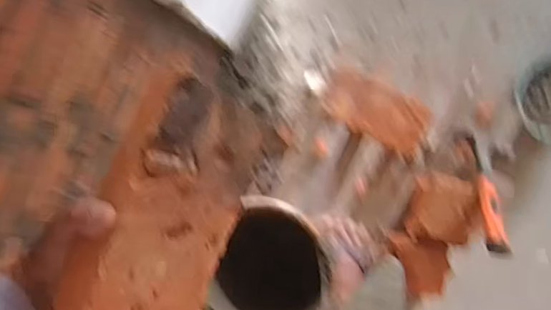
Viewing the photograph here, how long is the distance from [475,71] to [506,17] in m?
0.201

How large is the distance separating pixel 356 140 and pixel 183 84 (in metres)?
0.697

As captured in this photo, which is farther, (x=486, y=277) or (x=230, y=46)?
(x=486, y=277)

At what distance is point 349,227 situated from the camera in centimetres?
102.2

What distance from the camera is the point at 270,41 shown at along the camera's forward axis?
1.743 meters

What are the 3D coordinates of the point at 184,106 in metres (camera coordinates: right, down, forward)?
(-0.062, -0.033, 0.350)

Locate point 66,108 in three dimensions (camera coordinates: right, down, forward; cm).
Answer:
(-33.7, -7.5, 82.1)

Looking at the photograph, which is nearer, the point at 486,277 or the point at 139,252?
the point at 139,252

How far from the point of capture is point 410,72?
5.706 ft

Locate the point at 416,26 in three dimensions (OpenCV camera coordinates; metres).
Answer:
(0.487, -0.445, 1.760)

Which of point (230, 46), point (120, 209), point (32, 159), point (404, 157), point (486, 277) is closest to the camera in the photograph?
point (120, 209)

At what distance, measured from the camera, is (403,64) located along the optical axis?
1.752m

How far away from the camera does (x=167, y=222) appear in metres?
0.364

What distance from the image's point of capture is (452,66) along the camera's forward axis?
171.2 centimetres

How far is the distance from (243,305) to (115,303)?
0.704 m

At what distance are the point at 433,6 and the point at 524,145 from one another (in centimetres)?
55.7

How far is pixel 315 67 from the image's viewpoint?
1.783 metres

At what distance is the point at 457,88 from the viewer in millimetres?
1693

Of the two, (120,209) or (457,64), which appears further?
(457,64)

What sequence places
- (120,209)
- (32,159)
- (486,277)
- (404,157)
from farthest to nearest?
1. (486,277)
2. (404,157)
3. (32,159)
4. (120,209)

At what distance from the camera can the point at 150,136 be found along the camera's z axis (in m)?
0.352

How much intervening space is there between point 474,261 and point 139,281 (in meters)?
1.885

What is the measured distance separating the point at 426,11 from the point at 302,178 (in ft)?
3.202
